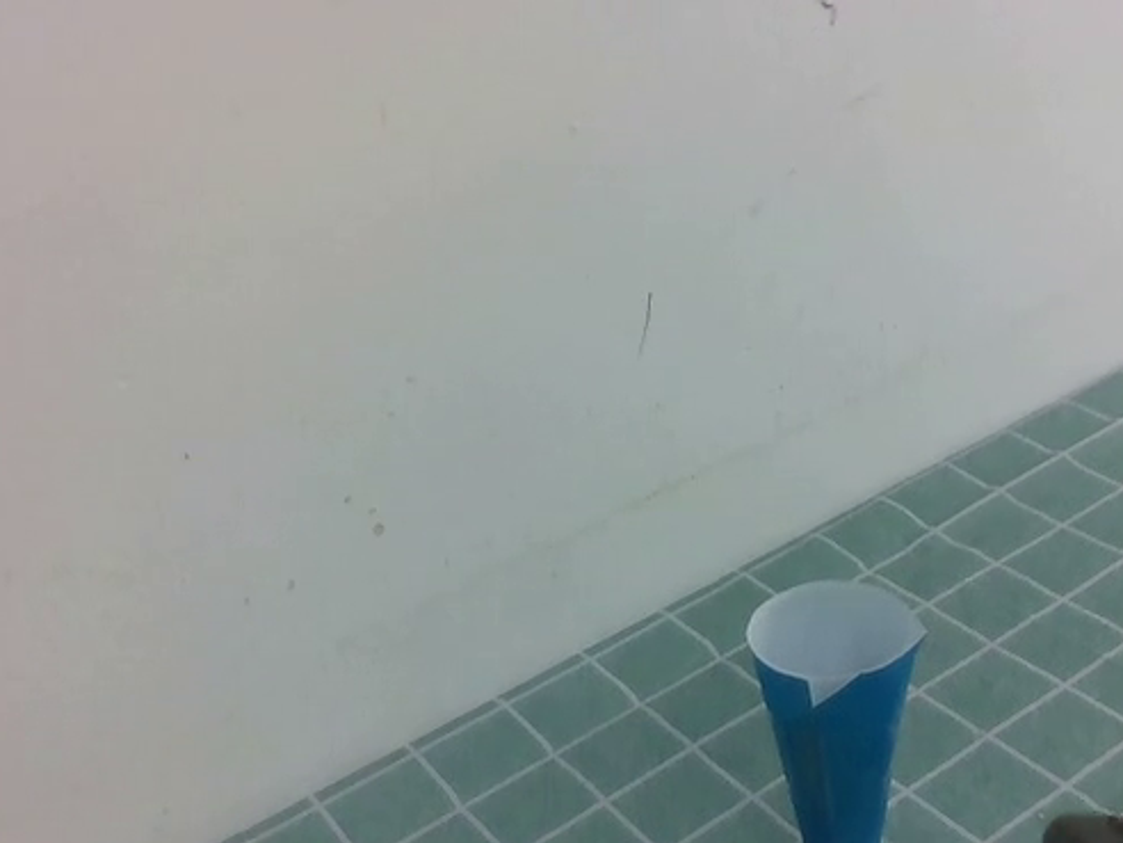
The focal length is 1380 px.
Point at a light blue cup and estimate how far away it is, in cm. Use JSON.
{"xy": [834, 645], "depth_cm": 49.3}
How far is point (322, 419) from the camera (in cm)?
56.9
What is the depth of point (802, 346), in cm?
71.9
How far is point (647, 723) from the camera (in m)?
0.658
